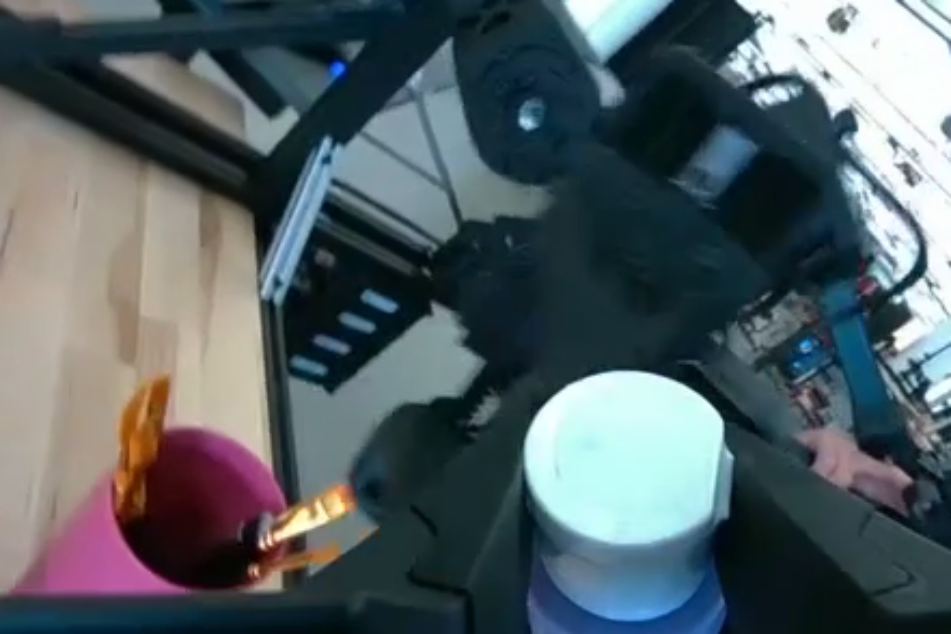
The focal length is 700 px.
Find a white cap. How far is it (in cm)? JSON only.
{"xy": [626, 458], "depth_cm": 9.1}
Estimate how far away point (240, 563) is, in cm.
29.4
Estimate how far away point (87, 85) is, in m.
0.553
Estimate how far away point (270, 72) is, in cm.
73.6
